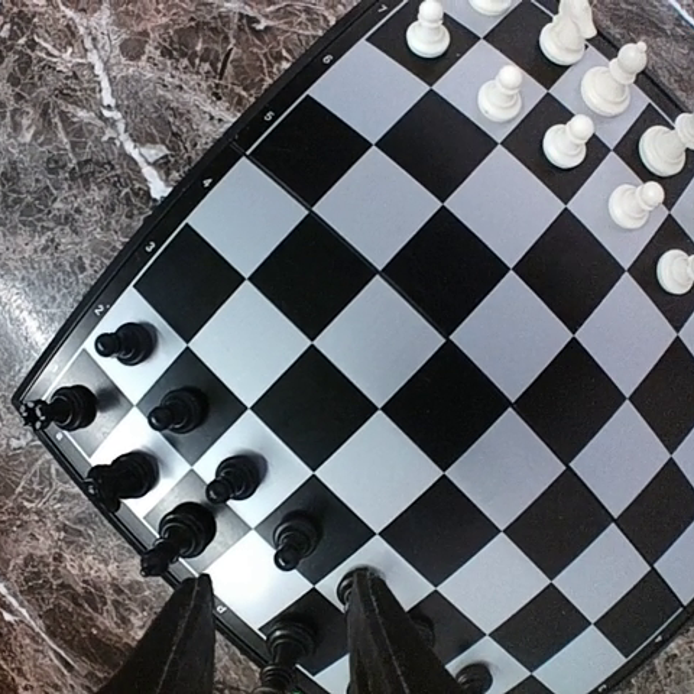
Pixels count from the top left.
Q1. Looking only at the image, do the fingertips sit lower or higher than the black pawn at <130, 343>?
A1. The fingertips are lower in the image.

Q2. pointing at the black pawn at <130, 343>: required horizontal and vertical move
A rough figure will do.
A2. I'd say 5 cm to the left and 2 cm up.

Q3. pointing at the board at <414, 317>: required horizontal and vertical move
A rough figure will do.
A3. I'd say 4 cm to the right and 3 cm up.

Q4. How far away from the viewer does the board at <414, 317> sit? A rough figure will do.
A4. Somewhere near 16 cm.

